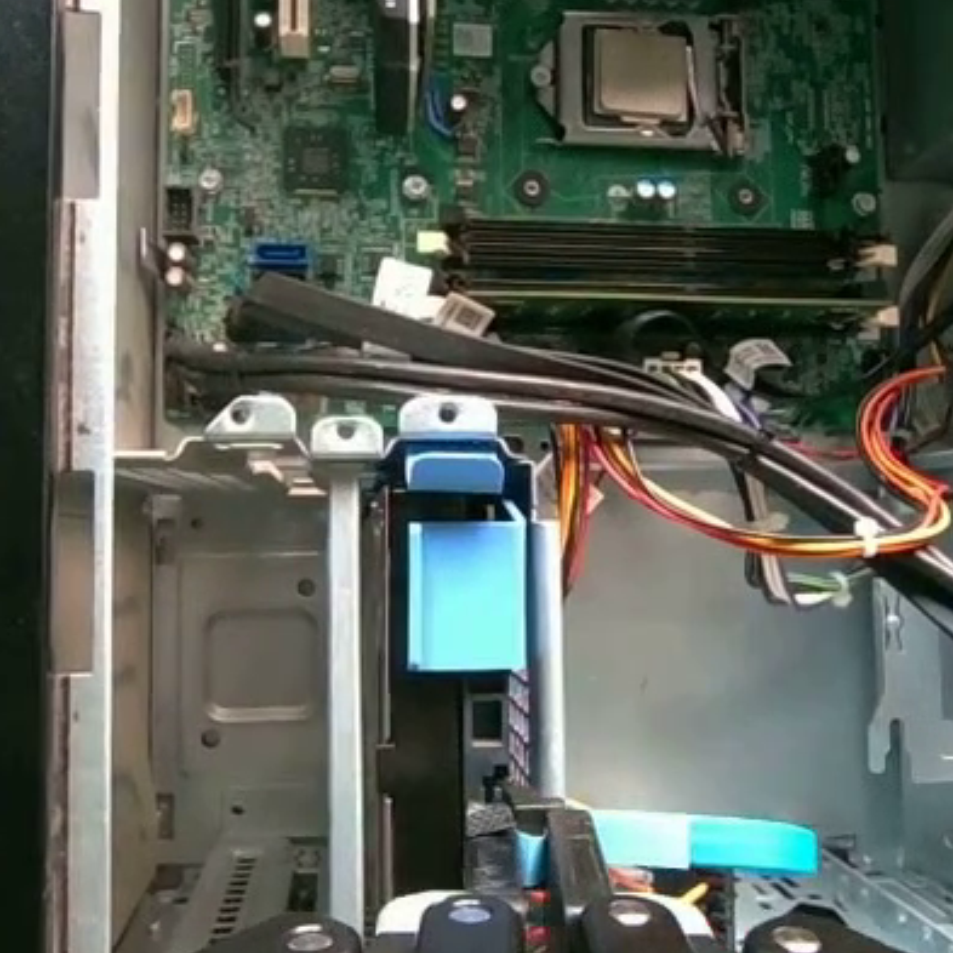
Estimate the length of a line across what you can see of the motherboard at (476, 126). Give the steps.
Physical size ≈ 24.5 cm
Opposite edges: (166, 126), (879, 126)
Size in the image = 879 - 166 = 713 px
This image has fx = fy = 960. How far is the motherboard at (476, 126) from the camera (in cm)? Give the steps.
Distance = focal length · physical size / size in the image = 960 · 24.5 / 713 = 33.0 cm
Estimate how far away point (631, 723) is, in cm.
33.0
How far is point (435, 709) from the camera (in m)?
0.170
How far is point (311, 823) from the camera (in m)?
0.310
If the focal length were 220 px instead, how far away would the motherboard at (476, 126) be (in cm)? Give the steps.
Distance = focal length · physical size / size in the image = 220 · 24.5 / 713 = 7.6 cm
